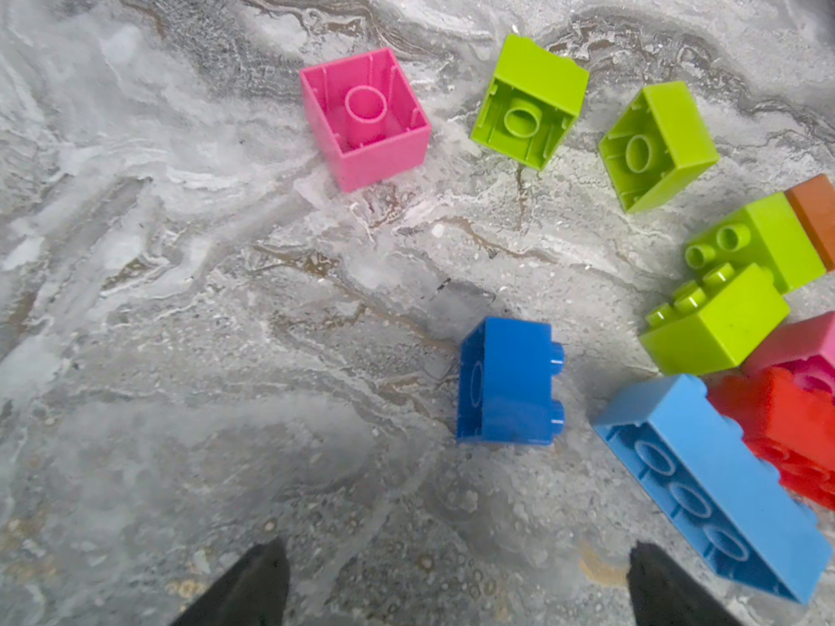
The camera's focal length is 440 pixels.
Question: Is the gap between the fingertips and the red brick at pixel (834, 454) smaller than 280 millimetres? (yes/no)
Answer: Yes

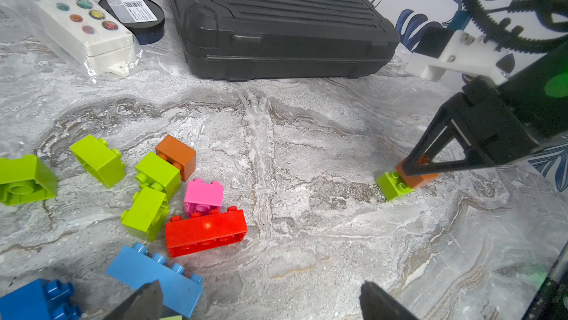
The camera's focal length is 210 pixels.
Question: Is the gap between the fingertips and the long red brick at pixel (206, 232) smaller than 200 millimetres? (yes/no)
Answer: Yes

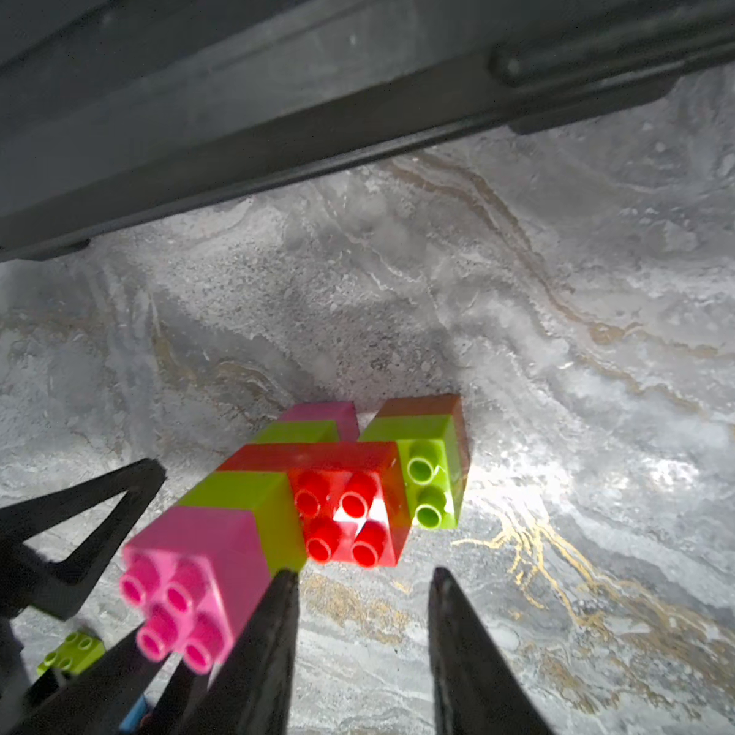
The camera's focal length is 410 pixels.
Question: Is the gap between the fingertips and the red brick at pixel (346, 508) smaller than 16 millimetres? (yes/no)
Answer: No

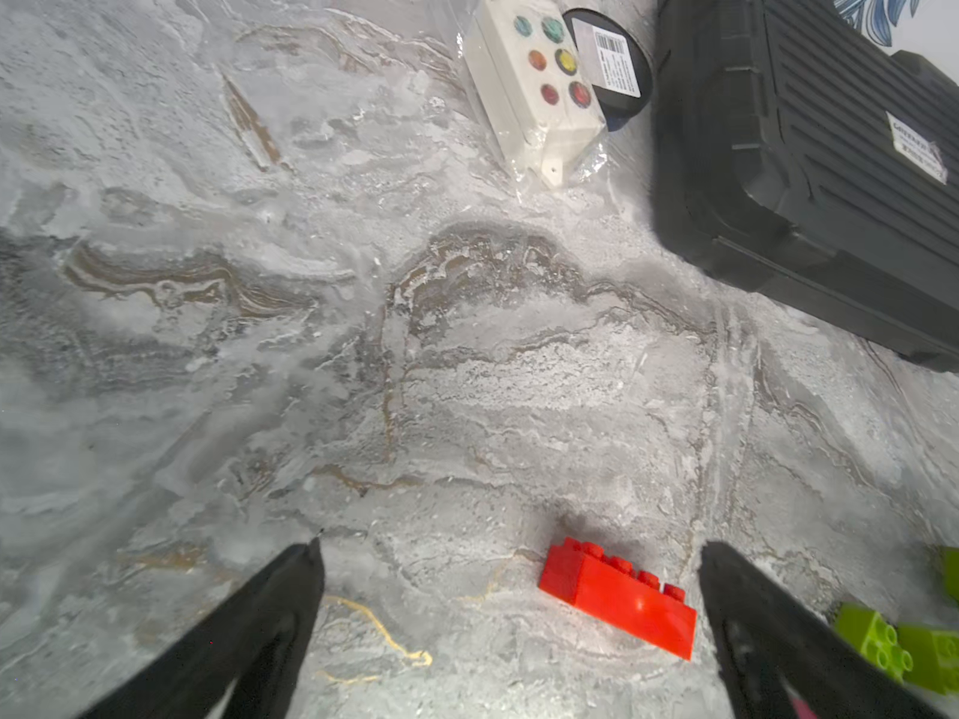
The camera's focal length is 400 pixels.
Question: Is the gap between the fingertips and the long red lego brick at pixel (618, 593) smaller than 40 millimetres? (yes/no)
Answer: No

